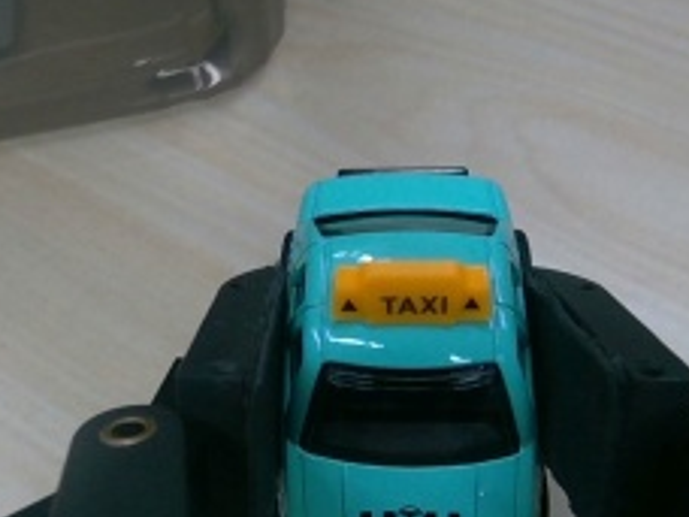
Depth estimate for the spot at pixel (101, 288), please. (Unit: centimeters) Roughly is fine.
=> Close to 15 centimeters.
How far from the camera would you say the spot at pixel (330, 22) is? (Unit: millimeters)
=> That's 184 millimeters.
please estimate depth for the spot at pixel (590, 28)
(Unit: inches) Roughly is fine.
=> Close to 7 inches.
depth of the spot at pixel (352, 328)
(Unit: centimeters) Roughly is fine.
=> Around 8 centimeters.
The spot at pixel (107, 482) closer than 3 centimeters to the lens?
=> No
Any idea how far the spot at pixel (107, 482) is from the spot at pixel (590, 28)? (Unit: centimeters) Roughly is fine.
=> Approximately 17 centimeters.
